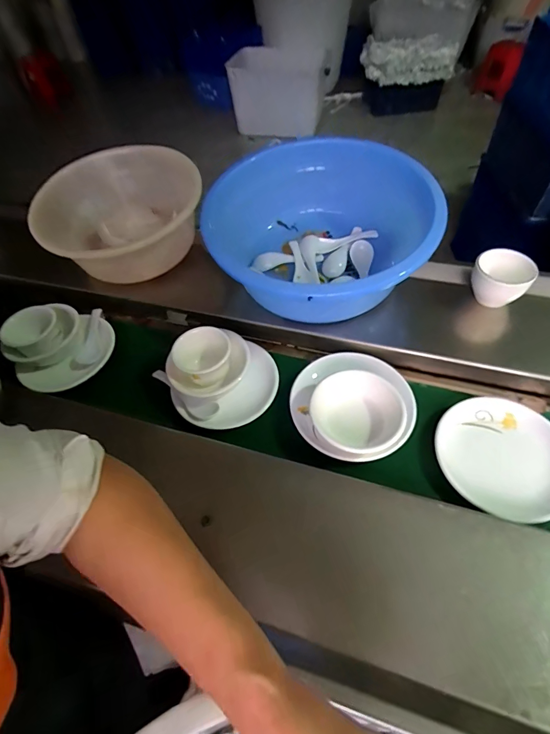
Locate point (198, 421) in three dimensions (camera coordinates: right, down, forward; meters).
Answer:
(-0.100, 0.070, 0.497)

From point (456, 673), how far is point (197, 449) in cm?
32.3

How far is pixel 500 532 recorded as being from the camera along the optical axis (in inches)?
14.92

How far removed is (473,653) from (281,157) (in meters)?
0.652

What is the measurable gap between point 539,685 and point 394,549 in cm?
14.5

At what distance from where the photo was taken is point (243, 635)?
0.755 ft

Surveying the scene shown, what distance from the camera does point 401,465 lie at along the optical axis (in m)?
0.453

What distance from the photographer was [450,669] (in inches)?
12.65

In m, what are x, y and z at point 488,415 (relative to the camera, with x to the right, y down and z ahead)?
(0.271, 0.061, 0.486)

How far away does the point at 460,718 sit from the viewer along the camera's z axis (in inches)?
11.88

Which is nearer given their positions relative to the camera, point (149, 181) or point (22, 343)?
point (22, 343)

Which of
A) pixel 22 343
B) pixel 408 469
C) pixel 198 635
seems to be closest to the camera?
pixel 198 635

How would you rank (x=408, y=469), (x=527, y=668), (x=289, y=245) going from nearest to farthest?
(x=527, y=668)
(x=408, y=469)
(x=289, y=245)

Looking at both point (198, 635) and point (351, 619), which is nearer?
point (198, 635)

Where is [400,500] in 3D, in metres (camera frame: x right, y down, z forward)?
(0.132, 0.140, 0.401)

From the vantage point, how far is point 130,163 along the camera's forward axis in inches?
26.22

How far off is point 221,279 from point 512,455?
0.459 meters

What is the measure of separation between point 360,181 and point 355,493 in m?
0.493

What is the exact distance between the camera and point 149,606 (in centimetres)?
25.4

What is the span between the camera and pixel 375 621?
342 mm

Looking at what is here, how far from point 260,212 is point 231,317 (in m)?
0.204

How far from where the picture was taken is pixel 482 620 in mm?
343

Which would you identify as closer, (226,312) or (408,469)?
(408,469)
